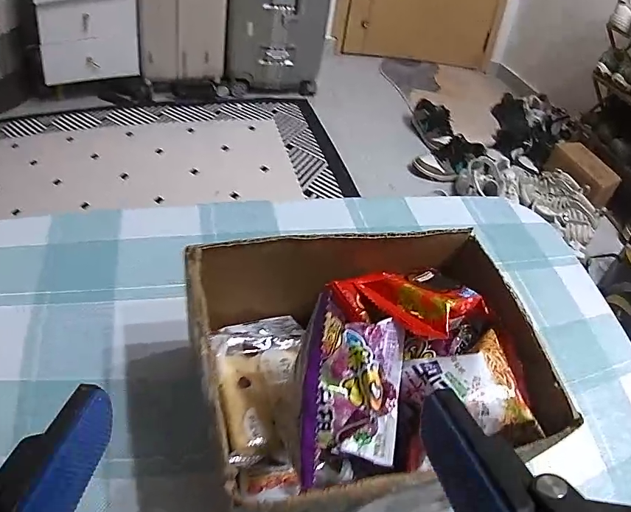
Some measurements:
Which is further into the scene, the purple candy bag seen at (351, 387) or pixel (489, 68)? pixel (489, 68)
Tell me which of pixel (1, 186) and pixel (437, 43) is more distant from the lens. pixel (437, 43)
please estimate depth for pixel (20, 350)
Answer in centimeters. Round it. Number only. 34
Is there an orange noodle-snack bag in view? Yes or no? yes
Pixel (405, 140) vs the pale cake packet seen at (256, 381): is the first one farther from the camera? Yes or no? yes
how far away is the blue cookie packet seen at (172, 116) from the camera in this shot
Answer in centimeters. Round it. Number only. not in the image
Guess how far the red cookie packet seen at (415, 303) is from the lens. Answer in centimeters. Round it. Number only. 31
